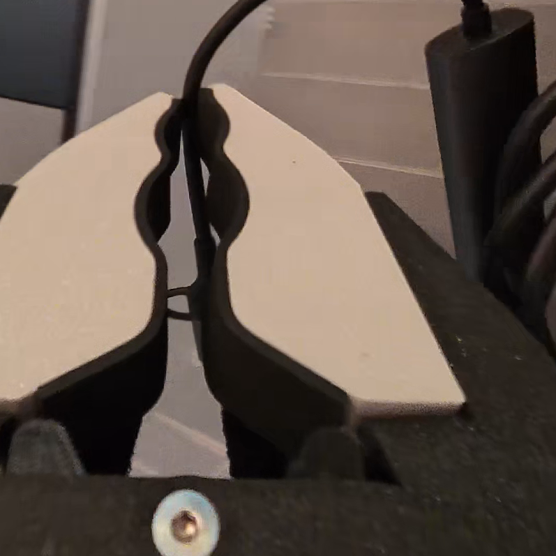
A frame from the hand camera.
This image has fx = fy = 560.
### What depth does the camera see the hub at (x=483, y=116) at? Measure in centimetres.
13.4 cm

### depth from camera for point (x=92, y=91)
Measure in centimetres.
29.1 cm

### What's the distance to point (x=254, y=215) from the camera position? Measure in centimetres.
9.1 cm

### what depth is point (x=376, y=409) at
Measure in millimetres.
71 mm

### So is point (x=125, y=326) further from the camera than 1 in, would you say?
yes

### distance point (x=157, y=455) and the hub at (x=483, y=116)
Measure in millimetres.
212 mm

